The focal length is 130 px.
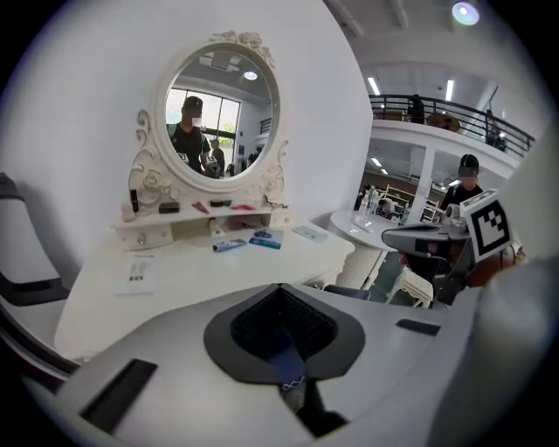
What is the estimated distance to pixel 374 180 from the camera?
3880 mm

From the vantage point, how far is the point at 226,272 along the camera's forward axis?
12.07 inches

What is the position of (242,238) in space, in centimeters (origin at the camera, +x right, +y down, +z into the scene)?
(-12.9, 5.9, 46.4)

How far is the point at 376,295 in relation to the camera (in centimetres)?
116.6

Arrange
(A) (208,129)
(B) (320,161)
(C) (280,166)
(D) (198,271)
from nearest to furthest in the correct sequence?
(D) (198,271)
(A) (208,129)
(C) (280,166)
(B) (320,161)

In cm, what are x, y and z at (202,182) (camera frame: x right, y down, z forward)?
(-27.7, -14.4, 43.2)

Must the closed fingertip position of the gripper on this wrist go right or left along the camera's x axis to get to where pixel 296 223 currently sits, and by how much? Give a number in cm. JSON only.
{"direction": "right", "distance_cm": 8.9}

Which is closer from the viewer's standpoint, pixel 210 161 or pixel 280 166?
pixel 210 161

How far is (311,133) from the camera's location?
672mm

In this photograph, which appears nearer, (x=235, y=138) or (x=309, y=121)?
(x=235, y=138)

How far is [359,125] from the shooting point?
1019 mm

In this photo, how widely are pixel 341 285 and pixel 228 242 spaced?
34.64 inches

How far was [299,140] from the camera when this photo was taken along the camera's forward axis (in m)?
0.638

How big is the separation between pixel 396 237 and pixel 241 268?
1.156ft

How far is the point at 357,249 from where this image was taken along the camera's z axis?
73.7cm

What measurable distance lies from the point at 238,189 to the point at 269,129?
320 millimetres

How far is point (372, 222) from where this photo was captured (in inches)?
43.22

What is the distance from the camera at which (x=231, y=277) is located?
0.980 ft

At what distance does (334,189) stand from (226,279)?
1.080m

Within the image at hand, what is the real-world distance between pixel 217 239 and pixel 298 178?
1.820 feet

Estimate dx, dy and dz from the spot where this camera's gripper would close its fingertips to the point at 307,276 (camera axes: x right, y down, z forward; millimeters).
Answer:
(74, 101, 245)

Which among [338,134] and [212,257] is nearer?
[212,257]

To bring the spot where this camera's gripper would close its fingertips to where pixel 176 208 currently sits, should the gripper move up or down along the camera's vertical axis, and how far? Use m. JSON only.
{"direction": "up", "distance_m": 0.099}

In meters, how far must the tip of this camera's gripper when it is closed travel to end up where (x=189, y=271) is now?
0.287

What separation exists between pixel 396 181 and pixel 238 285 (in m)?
5.354

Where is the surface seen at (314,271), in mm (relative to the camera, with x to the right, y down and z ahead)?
(108, 148, 378)

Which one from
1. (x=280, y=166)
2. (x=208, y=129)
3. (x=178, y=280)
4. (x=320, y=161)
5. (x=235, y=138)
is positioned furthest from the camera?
(x=320, y=161)
